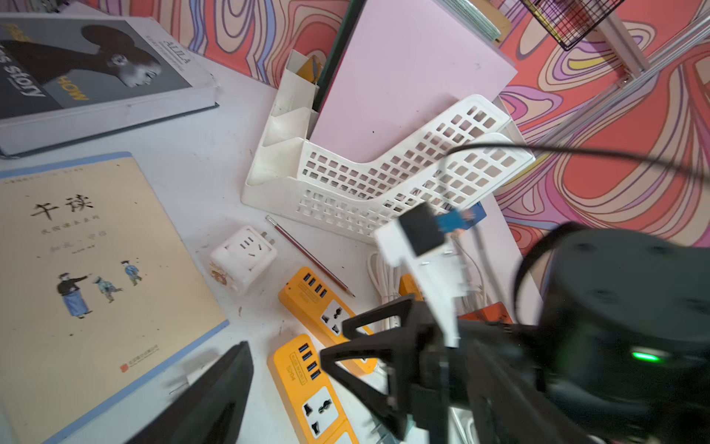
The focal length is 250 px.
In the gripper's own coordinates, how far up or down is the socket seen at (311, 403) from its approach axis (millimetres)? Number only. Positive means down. 210
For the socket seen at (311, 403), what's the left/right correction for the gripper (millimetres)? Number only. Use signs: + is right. -50
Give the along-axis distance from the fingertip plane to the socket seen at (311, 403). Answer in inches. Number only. 3.9
